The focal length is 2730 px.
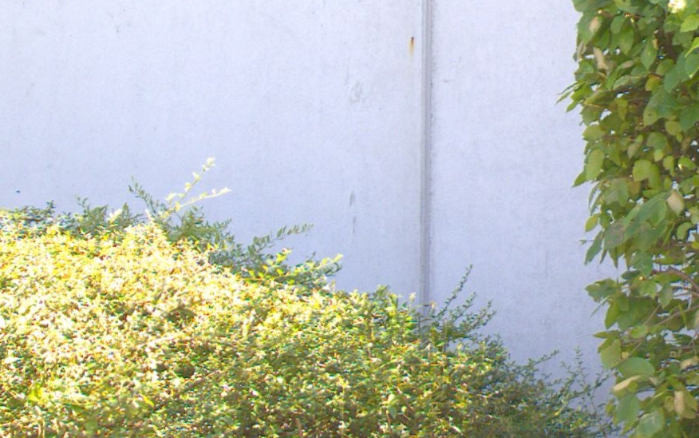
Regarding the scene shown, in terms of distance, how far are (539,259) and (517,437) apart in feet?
5.02

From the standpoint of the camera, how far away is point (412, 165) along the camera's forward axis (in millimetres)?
7874

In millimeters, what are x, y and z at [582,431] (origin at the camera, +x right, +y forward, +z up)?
(596, 6996, -539)

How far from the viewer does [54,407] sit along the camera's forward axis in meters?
5.50

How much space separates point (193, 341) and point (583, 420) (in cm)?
134

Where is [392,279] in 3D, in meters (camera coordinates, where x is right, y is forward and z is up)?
(0.12, 7.89, -0.17)

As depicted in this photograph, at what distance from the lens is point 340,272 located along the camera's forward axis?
804cm

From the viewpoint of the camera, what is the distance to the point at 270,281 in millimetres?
7028

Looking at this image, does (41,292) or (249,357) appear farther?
(41,292)

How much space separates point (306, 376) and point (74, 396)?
18.9 inches

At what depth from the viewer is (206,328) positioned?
232 inches

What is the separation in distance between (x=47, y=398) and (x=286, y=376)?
0.49 m

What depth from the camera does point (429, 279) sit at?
7840 mm

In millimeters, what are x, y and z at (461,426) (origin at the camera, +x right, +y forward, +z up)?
(245, 5953, -449)

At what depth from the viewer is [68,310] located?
580 centimetres

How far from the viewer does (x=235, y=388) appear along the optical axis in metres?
5.57

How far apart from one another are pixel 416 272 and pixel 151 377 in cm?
255

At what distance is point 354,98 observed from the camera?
26.2 feet

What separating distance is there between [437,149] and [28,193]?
1.46m
